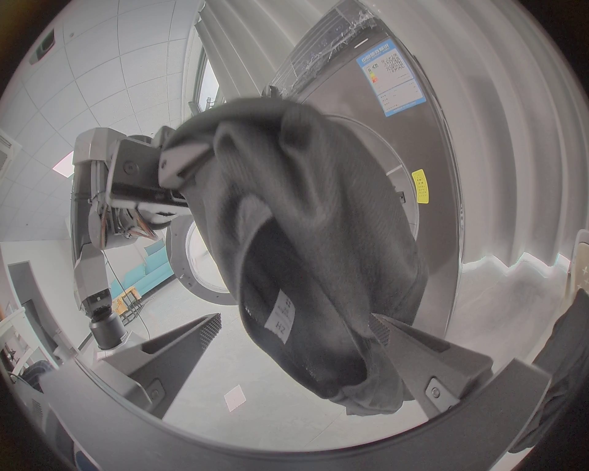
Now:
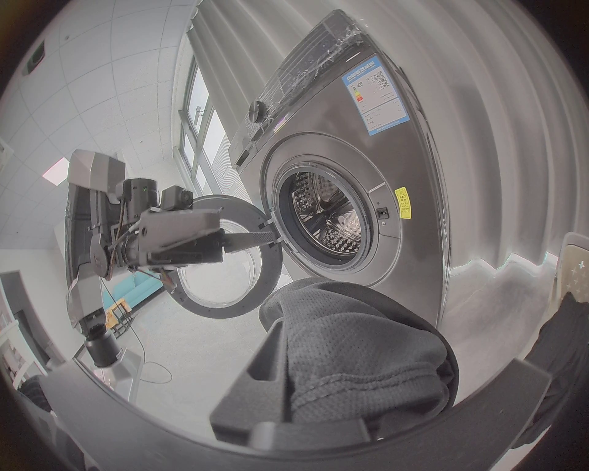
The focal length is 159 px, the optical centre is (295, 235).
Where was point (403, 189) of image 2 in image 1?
[421, 171]
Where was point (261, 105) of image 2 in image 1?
[273, 89]
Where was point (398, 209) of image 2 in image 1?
[415, 193]
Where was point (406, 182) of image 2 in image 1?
[424, 164]
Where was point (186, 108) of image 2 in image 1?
[196, 100]
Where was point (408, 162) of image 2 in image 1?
[426, 144]
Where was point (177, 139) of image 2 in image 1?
hidden
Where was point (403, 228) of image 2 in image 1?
[419, 214]
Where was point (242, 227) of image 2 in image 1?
hidden
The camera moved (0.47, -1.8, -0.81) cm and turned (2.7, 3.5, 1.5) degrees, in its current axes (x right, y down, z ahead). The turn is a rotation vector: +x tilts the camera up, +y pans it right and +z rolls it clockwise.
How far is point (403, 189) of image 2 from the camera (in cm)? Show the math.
Match in image 1: (421, 171)
Lens distortion: too large to triangulate
Depth by eye: about 21.8 cm
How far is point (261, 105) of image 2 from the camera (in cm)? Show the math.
Match in image 1: (273, 89)
Lens distortion: too large to triangulate
Depth by eye: about 31.5 cm
